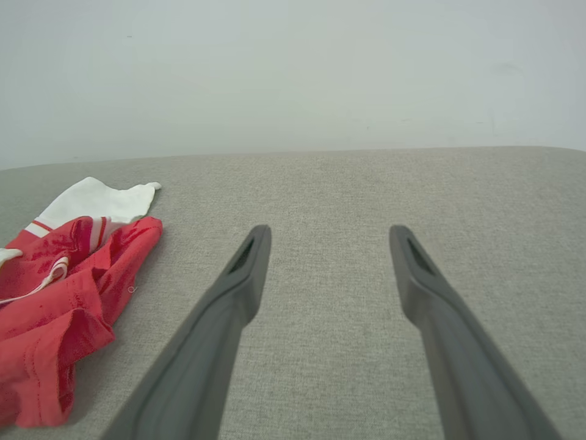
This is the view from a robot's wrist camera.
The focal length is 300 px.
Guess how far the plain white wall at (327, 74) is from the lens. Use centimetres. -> 51.4 centimetres
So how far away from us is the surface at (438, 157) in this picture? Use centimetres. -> 38.0 centimetres
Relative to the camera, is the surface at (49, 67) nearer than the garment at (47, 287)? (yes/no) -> no
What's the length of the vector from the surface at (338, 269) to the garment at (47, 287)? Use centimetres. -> 21.3 centimetres
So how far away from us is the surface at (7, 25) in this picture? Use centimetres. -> 56.3 centimetres
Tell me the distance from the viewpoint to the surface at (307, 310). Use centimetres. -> 22.1 centimetres
